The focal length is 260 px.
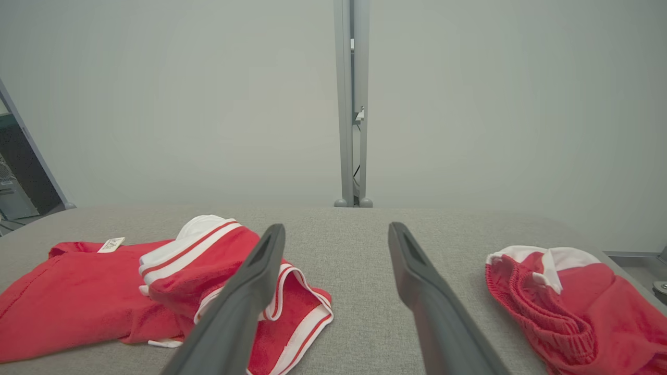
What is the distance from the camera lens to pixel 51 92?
0.691 metres

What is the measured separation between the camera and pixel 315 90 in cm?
64.4

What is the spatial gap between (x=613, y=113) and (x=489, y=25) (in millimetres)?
377

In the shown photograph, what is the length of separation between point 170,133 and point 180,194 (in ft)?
0.643

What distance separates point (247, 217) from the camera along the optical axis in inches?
17.80

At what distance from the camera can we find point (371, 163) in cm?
72.5

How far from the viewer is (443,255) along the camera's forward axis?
0.335 m

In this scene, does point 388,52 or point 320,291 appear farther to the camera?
point 388,52

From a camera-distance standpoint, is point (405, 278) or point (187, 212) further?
point (187, 212)

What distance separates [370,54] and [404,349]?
60.8cm

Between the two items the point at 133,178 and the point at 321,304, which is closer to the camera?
the point at 321,304

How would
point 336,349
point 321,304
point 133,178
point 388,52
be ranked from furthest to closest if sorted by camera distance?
point 133,178, point 388,52, point 321,304, point 336,349

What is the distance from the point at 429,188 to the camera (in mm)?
738

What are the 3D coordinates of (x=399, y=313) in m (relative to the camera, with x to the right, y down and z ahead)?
(0.067, 0.106, 0.257)

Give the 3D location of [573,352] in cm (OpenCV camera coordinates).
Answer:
(17.8, 10.6, 18.0)

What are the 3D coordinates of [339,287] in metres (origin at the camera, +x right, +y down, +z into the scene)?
(0.008, 0.089, 0.290)

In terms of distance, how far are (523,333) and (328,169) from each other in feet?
1.935

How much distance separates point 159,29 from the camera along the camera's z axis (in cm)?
60.2

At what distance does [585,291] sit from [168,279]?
1.205 feet

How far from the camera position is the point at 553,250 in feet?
0.877

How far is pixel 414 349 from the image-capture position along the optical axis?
0.225 m

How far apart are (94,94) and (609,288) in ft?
3.604

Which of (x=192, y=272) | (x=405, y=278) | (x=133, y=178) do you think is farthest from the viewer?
(x=133, y=178)
